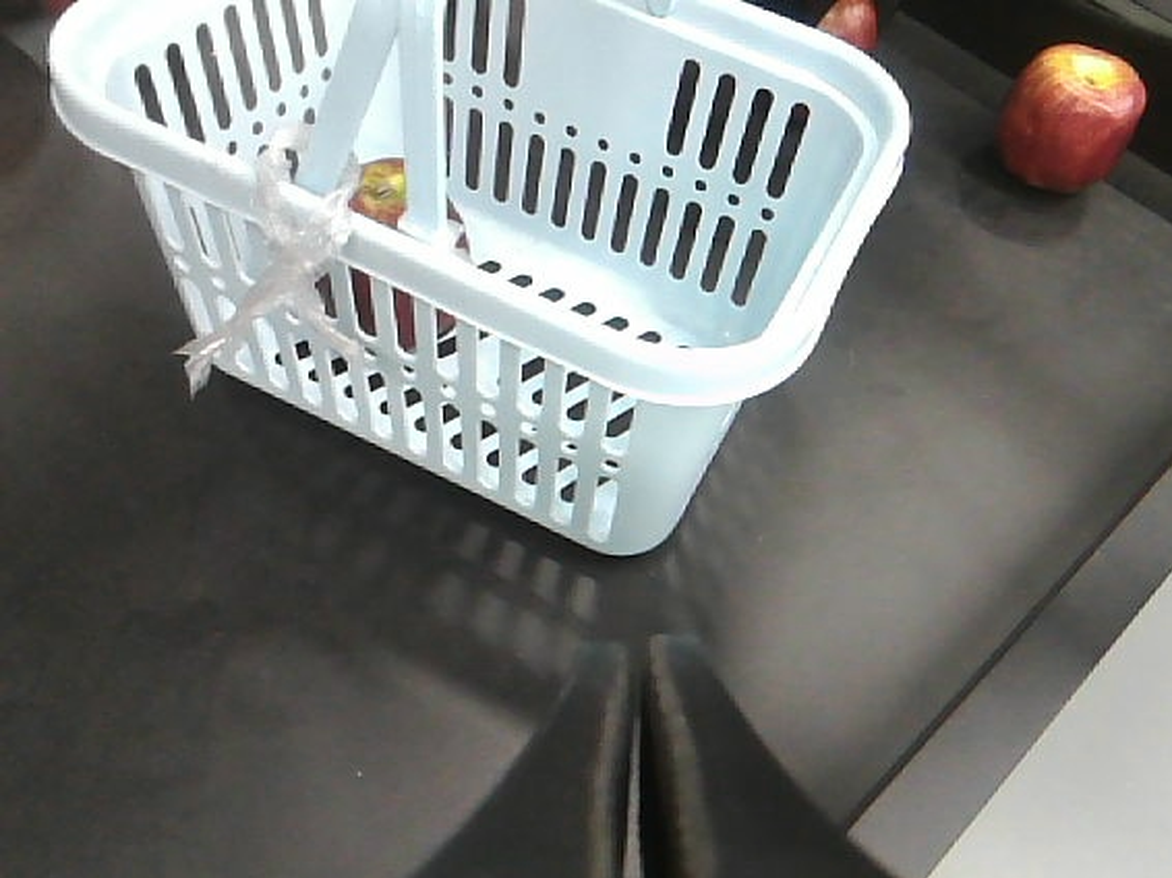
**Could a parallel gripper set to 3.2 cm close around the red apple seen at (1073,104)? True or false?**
false

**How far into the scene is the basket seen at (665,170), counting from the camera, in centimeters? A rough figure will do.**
46 cm

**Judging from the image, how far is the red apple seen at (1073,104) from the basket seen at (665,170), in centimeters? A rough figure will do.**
26 cm

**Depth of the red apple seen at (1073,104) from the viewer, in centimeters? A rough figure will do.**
57 cm

